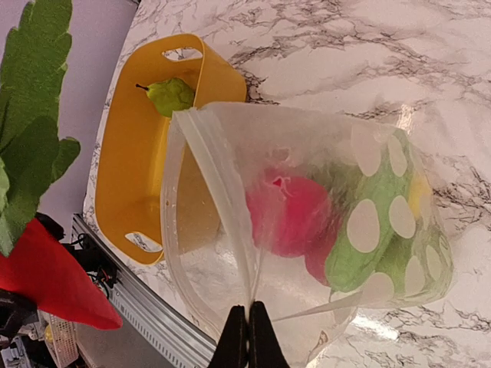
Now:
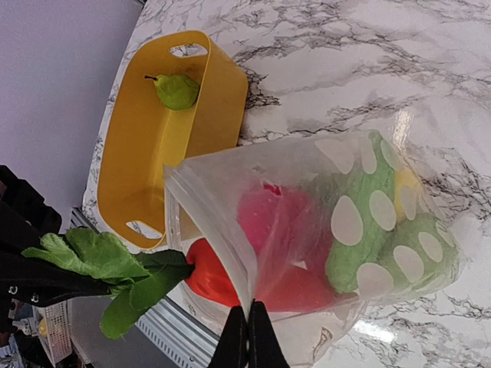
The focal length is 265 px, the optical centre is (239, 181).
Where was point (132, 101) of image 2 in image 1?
[127, 108]
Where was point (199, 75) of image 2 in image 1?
[193, 79]
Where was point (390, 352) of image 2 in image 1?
[396, 364]
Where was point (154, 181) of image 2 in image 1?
[152, 190]
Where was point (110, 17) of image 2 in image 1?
[104, 19]
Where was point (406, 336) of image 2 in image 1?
[412, 348]
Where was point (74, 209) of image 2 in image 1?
[75, 215]
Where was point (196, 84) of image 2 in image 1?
[190, 90]
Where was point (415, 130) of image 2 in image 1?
[424, 137]
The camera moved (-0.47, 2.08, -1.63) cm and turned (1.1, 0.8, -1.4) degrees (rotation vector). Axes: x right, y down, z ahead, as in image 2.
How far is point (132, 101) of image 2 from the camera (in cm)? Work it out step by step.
Match in image 1: (127, 108)
Lens distortion: too large to triangulate
Depth ≈ 43.4 cm
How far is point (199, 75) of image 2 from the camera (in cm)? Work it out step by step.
Match in image 1: (193, 79)
Lens distortion: too large to triangulate
Depth ≈ 44.6 cm
